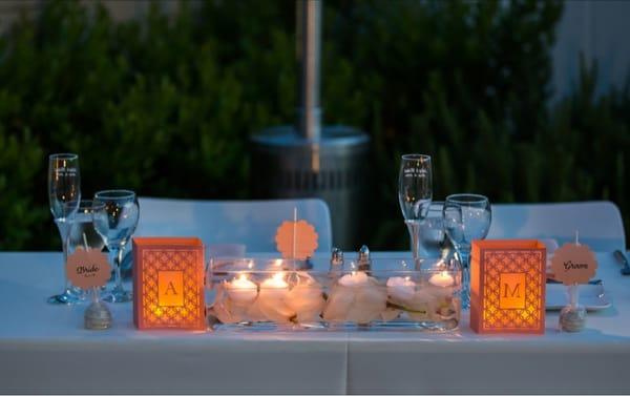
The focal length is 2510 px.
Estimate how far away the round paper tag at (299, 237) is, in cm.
376.6
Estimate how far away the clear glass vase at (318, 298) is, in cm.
360.0
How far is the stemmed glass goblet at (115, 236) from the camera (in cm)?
377.8
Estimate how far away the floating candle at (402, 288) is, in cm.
360.7
